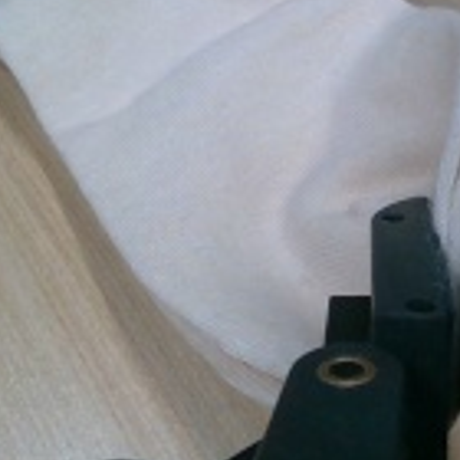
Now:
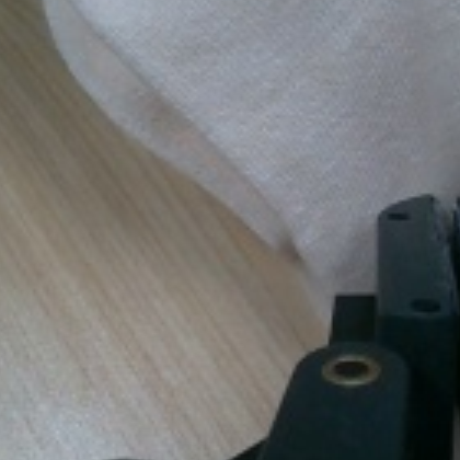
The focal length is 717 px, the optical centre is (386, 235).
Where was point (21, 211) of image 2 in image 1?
[90, 324]
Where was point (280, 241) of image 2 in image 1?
hidden
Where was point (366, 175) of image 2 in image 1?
hidden
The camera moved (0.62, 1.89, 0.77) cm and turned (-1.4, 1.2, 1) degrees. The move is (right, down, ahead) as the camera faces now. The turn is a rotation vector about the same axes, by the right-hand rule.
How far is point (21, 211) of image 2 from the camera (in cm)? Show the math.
Match in image 1: (90, 324)
Lens distortion: small
With the camera's turn undone = (90, 324) rotated by (1.4, -1.2, -1) degrees = (75, 312)
Shift in y = 312 - 211 = 101 px
Pixels from centre = 312 - 235 = 77 px
Depth = (focal length × move down - pixels from centre × move ahead) / shift = (717 × 1.89 - 77 × 0.77) / 101 = (1355.13 - 59.29) / 101 = 1295.84 / 101 = 12.8 cm
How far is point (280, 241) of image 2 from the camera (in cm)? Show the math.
Match in image 1: hidden, so can't triangulate
Estimated depth ≈ 11.2 cm
